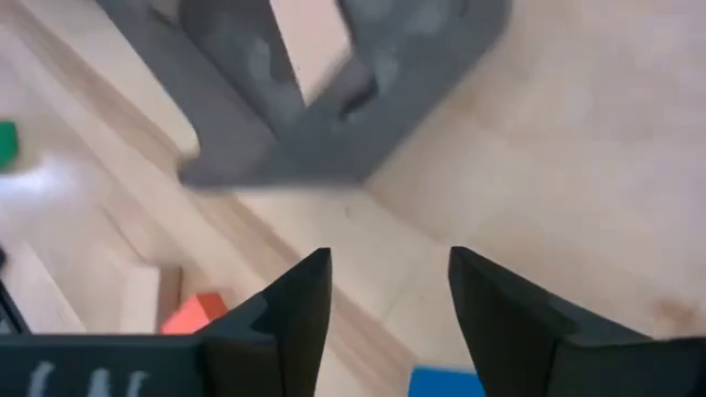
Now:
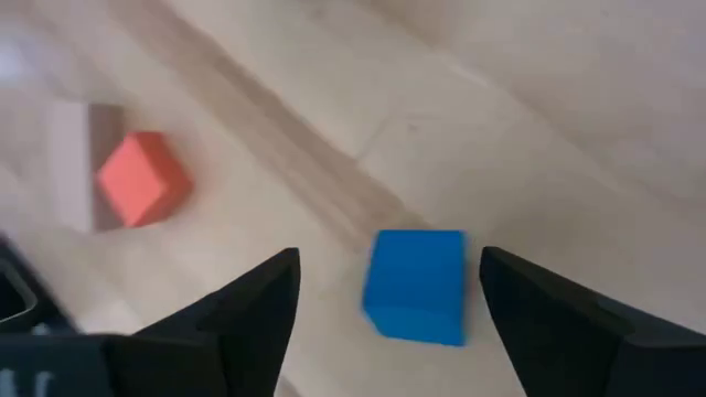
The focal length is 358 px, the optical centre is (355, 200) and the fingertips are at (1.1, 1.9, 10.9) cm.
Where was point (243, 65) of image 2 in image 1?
[287, 241]
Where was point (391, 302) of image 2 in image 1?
out of view
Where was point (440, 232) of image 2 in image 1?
[461, 371]
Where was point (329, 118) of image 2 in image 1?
[356, 287]
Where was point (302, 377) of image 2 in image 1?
out of view
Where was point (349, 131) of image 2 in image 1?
[373, 299]
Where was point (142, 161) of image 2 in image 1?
[203, 319]
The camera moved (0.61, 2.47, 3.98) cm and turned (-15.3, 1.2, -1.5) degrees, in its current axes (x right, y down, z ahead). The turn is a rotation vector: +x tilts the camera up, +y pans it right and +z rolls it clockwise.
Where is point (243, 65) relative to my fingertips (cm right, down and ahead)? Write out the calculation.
In image 1: (287, 241)
Lens distortion: small
Corrected for the turn = (287, 241) rotated by (15.3, -1.2, 1.5) degrees = (279, 143)
Shift in y = 143 − 65 = 78 px
Pixels from centre = 143 − 200 = -57 px
Depth = (focal length × move down − pixels from centre × move ahead) ÷ shift = (358 × 2.47 − (-57) × 3.98) ÷ 78 = (884.26 − (-226.86)) ÷ 78 = 1111.12 ÷ 78 = 14.2 cm
Right of the camera = (x − centre x) × depth ÷ focal length = (243 − 355) × 14.2 ÷ 358 = -4.4 cm
Down from the camera = (y − centre y) × depth ÷ focal length = (65 − 200) × 14.2 ÷ 358 = -5.4 cm
From the fingertips = (right, down, depth) − fingertips = (-4.4, -5.4, 14.2) − (1.1, 1.9, 10.9) = (-5.5, -7.3, 3.3) cm
If I closed now, would that point be between the fingertips? no
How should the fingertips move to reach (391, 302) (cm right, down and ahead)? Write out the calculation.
In image 1: out of view, so can't triangulate
Depth ≈ 10.2 cm
Right of the camera = (x − centre x) × depth ÷ focal length = (391 − 355) × 10.2 ÷ 358 = 1.0 cm
Down from the camera = (y − centre y) × depth ÷ focal length = (302 − 200) × 10.2 ÷ 358 = 2.9 cm
From the fingertips = (right, down, depth) − fingertips = (1.0, 2.9, 10.2) − (1.1, 1.9, 10.9) = (-0.1, 1.0, -0.7) cm
If I closed now, would that point be between the fingertips? yes
